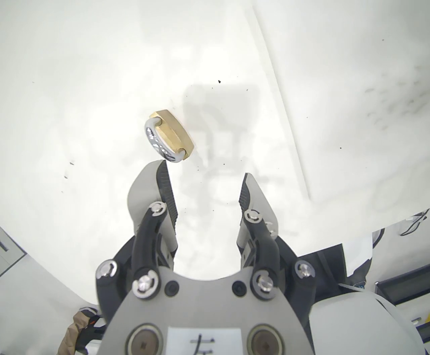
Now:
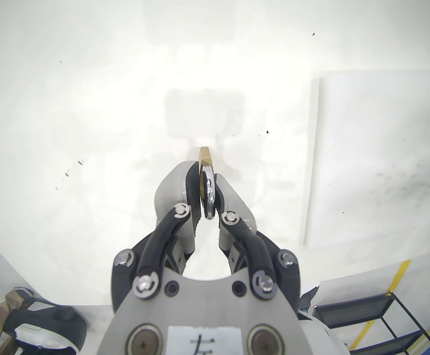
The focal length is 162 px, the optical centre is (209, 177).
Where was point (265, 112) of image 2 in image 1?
[209, 61]
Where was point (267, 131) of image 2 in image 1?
[219, 81]
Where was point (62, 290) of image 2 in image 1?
hidden
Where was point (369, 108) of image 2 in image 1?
[322, 18]
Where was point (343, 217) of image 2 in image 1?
[343, 154]
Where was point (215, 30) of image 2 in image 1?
[136, 5]
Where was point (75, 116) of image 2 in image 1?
[56, 123]
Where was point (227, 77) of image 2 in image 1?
[161, 42]
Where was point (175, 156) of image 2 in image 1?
[143, 134]
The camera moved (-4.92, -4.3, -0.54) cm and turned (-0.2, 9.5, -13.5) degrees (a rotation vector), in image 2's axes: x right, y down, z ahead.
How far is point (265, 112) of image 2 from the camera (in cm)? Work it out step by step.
In image 1: (209, 61)
Lens distortion: small
Corrected for the turn = (209, 61) rotated by (0.2, -9.5, 13.5) degrees = (210, 60)
Parallax in x = 210 − 265 = -55 px
Pixels from centre = 210 − 209 = 1 px
Depth = (focal length × move right − pixels from centre × move ahead) / parallax = (162 × (-4.92) − 1 × (-0.54)) / (-55) = (-797.04 − (-0.54)) / (-55) = -796.5 / (-55) = 14.5 cm
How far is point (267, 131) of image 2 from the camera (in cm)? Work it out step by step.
In image 1: (219, 81)
Lens distortion: small
Corrected for the turn = (219, 81) rotated by (0.2, -9.5, 13.5) degrees = (214, 83)
Parallax in x = 214 − 267 = -53 px
Pixels from centre = 214 − 209 = 5 px
Depth = (focal length × move right − pixels from centre × move ahead) / parallax = (162 × (-4.92) − 5 × (-0.54)) / (-53) = (-797.04 − (-2.7)) / (-53) = -794.34 / (-53) = 15.0 cm
